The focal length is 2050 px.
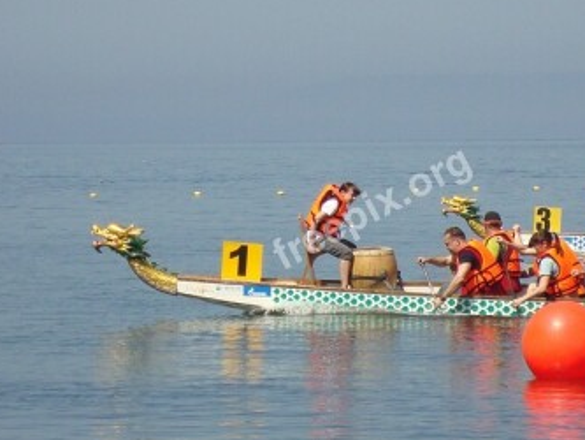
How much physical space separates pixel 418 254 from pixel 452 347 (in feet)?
87.8

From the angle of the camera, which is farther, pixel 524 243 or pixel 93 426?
pixel 524 243

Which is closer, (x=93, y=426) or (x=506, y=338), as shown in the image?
(x=93, y=426)

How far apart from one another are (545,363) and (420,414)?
2586 mm

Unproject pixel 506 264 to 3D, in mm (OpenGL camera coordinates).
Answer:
(3493, -730, -33285)

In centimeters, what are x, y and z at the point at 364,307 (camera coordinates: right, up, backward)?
(121, -146, -3428)

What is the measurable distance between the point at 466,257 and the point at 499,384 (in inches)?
213

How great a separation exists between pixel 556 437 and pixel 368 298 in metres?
10.9

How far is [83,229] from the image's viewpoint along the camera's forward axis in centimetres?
7569

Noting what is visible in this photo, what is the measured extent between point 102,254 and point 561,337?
3625 cm

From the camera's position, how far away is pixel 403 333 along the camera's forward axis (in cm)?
3326

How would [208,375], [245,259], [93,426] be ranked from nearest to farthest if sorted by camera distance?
[93,426], [208,375], [245,259]

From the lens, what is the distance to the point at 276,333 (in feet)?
111

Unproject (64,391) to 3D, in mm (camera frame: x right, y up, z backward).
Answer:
(-3163, -2378, -28606)

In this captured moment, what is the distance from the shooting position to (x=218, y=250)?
200 ft

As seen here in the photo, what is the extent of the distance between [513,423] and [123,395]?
5982 millimetres

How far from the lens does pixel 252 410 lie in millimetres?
25918

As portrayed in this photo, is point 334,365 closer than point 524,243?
Yes

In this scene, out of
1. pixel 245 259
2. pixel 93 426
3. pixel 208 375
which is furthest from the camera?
pixel 245 259

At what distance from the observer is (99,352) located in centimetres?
3326

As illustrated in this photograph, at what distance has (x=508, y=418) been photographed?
24.8m

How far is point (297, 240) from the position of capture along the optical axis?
64596 millimetres

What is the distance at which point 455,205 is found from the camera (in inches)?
1438
